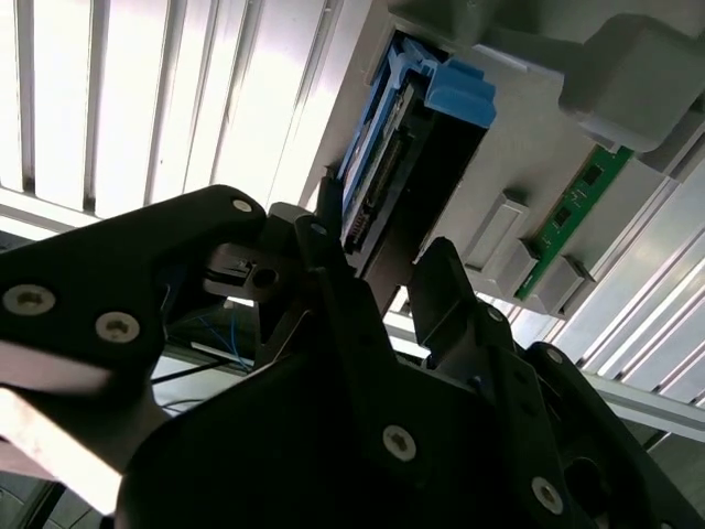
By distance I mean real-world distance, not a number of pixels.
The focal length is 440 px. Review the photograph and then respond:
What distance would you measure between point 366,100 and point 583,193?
14.1 centimetres

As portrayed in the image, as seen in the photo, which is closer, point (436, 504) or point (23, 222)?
point (436, 504)

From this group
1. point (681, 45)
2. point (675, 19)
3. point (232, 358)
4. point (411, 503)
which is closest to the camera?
point (411, 503)

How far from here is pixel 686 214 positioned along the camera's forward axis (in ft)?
0.942

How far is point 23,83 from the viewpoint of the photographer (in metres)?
0.259

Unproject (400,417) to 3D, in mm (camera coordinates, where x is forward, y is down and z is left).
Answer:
(69, 25, -8)

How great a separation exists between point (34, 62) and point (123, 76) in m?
0.051

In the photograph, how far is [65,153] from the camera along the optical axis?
0.921 ft

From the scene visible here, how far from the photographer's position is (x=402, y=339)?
1.157 ft

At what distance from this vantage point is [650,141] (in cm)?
12.2

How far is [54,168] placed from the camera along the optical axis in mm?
286

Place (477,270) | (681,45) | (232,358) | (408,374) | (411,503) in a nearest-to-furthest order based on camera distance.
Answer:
1. (411,503)
2. (408,374)
3. (681,45)
4. (477,270)
5. (232,358)

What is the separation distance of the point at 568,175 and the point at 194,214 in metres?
0.245

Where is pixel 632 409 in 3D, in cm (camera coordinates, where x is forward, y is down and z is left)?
(38.8, 13.3, -25.3)

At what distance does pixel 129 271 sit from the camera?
7.6cm

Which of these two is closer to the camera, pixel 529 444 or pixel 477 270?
pixel 529 444

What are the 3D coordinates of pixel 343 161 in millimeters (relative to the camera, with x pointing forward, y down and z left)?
(264, -61, 5)

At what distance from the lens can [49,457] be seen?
0.064 m

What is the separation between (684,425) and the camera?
397 millimetres

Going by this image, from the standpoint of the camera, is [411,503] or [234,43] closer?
[411,503]

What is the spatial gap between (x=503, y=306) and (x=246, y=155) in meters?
0.217

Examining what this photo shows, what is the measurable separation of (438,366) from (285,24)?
20.7cm

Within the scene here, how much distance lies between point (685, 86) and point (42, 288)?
15.2 cm
